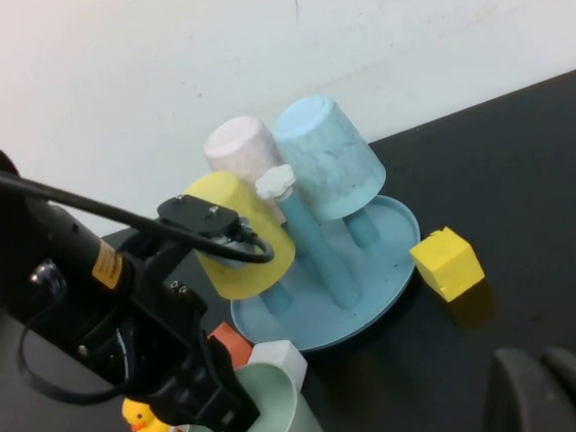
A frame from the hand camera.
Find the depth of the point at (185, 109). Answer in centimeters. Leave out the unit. 56.1
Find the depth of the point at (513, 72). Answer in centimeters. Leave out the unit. 51.9
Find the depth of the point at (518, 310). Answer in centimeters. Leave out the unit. 36.9
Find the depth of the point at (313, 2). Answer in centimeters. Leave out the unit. 49.0
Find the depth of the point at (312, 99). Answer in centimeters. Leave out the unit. 41.1
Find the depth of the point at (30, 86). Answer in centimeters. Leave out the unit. 56.0
